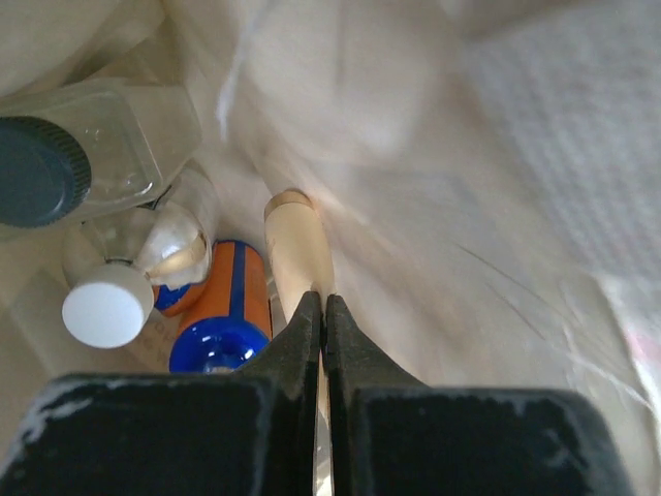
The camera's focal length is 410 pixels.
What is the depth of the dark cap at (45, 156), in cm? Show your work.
Physical span ≈ 3.4 cm
Opposite edges: (45, 120), (45, 224)
Apparent span = 224 − 120 = 104 px
Depth = focal length × physical span / apparent span = 410 × 3.4 / 104 = 13.4 cm
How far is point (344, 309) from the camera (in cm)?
12.4
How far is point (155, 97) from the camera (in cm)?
18.7
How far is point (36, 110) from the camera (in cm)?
13.1
